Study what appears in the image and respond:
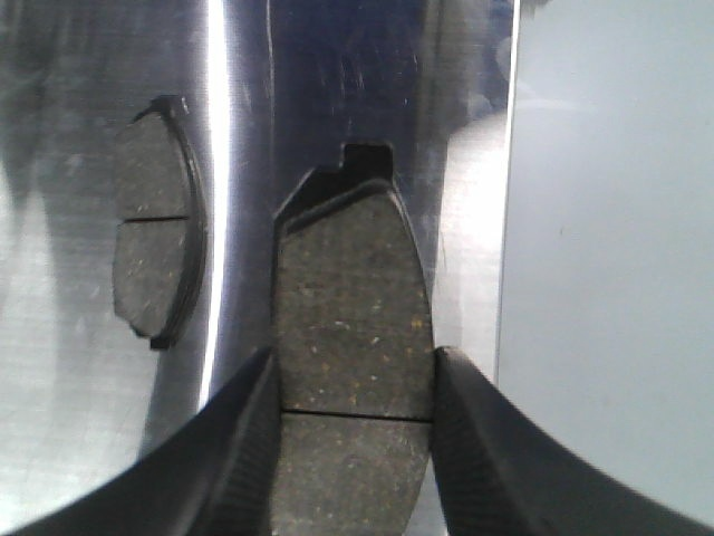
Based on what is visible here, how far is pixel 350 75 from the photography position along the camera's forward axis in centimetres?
26.7

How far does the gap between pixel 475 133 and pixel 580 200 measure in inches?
28.41

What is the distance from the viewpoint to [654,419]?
0.892 m

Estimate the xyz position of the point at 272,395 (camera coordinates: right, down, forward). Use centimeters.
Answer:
(-1.6, 2.7, 10.4)

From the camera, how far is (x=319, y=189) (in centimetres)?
11.6

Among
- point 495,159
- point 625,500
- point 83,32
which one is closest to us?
point 625,500

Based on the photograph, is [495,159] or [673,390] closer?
[495,159]

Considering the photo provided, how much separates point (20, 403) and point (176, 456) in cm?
23.9

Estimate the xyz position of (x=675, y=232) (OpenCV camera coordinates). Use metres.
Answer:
(0.507, -0.029, 0.900)

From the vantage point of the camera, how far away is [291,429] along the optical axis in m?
0.111

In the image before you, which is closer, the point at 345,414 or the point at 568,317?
the point at 345,414

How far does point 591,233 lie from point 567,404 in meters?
0.280

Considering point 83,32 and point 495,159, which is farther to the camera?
point 83,32

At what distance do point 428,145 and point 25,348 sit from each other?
215 mm

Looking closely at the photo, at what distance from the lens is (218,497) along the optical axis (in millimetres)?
66

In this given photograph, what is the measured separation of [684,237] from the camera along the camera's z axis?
905mm

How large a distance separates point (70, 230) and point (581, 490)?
0.268 m

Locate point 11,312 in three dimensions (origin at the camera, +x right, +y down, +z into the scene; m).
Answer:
(-0.168, 0.029, 0.268)

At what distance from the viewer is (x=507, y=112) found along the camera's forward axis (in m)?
0.255

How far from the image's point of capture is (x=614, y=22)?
909 mm

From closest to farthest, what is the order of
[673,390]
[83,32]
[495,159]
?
1. [495,159]
2. [83,32]
3. [673,390]

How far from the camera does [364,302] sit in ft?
0.371

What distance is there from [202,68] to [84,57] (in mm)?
60
